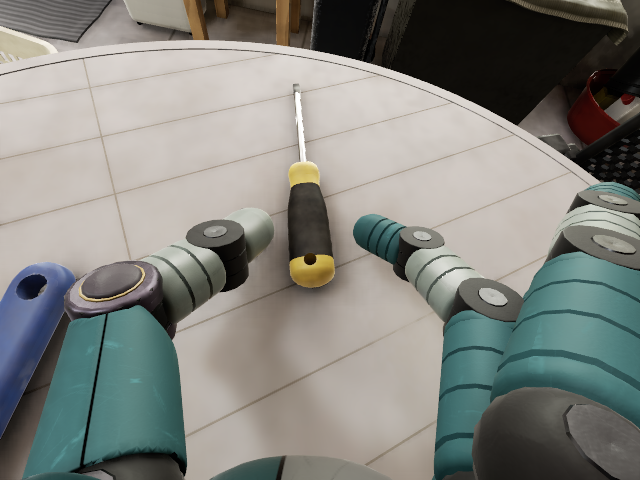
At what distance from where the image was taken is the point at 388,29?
1522 mm

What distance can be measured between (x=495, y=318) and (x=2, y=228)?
320mm

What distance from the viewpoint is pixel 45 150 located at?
0.800ft

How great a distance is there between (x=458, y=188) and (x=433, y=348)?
0.498 ft

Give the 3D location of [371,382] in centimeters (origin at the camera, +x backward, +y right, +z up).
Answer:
(-20.3, 3.6, -9.9)

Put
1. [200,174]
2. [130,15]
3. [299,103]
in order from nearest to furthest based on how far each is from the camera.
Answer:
[200,174] → [299,103] → [130,15]

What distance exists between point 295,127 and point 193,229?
16.6 cm

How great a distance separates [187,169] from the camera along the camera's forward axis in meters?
0.253

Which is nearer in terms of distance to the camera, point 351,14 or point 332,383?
point 332,383

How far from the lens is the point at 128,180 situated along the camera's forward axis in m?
0.242

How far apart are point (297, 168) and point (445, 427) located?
197mm

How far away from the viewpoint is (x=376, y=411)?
19.6 cm

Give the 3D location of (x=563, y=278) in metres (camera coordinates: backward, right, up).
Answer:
(-0.085, 0.071, -0.011)

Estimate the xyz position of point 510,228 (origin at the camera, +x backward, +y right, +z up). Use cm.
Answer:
(-26.9, 17.4, 1.1)

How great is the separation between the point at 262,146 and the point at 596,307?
25.6 cm

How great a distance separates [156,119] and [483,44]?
1256 mm

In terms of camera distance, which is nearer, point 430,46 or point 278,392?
point 278,392

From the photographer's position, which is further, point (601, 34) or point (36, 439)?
point (601, 34)

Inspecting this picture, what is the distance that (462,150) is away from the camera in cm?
30.0

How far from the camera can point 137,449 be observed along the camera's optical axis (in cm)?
7.4

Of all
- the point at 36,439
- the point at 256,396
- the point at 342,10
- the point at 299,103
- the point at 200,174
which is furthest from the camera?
the point at 342,10

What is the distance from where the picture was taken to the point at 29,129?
25.0cm

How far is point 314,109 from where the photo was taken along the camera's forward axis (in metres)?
0.298
